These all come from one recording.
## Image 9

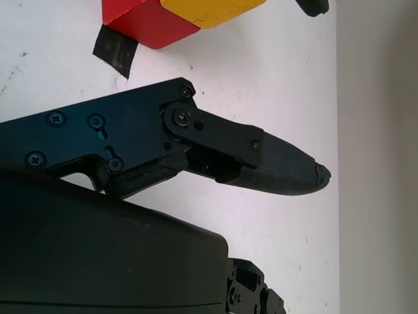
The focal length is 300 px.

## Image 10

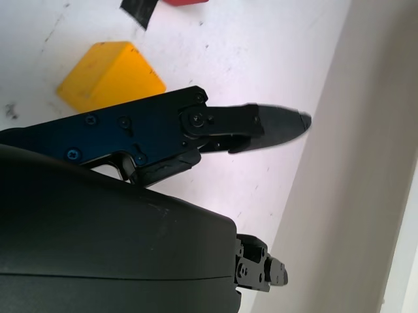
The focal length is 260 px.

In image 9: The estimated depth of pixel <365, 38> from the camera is 36.5 inches.
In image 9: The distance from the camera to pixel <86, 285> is 2.3 inches.
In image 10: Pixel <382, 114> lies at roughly 32.2 inches from the camera.
